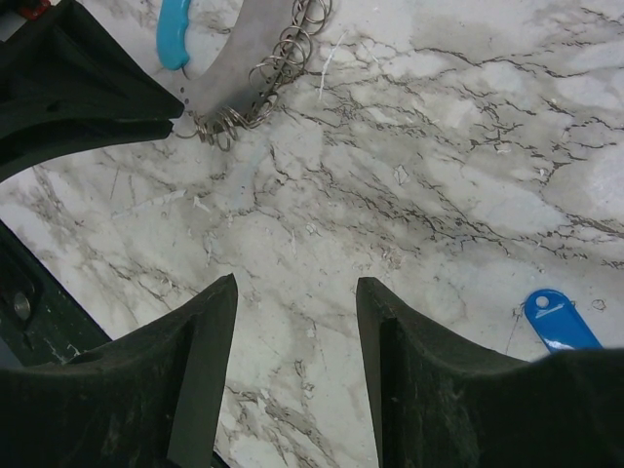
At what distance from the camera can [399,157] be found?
0.227 m

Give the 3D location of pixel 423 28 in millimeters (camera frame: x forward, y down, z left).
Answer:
(213, -116, -61)

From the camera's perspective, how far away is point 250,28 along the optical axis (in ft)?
0.850

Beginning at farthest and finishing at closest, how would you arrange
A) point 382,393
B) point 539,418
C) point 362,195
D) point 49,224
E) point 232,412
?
point 49,224
point 232,412
point 362,195
point 382,393
point 539,418

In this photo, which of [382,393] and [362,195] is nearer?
[382,393]

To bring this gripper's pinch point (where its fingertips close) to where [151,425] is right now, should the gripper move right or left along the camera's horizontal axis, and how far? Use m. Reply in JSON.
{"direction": "left", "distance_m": 0.023}

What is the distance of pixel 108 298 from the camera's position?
363mm

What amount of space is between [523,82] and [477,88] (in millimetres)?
22

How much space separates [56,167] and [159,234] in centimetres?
15.1

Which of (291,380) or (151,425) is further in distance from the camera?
(291,380)

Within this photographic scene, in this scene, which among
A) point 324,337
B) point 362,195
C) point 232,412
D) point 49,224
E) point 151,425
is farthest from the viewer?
point 49,224

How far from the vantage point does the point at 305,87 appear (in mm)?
248

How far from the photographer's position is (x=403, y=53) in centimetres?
21.9

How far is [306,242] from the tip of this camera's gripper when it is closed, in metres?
0.113

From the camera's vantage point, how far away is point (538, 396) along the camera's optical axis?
3.8 cm

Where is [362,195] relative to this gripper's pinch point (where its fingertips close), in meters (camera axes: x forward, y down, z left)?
(0.091, -0.043, -0.037)

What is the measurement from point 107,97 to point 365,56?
0.149 metres

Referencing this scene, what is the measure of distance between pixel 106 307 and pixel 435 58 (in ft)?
1.150

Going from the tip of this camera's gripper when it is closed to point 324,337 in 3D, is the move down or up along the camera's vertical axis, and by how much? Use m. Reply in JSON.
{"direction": "down", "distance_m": 0.052}

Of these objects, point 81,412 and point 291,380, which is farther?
point 291,380

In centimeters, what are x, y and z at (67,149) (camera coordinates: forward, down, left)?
(22.2, -5.0, 14.4)

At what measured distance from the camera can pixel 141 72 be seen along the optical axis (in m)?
0.232

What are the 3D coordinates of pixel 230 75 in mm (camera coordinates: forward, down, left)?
(270, -113, 59)

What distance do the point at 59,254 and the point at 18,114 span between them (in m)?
0.265

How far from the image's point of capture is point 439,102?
214 millimetres

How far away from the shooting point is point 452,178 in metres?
0.215

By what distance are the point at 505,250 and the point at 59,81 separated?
251mm
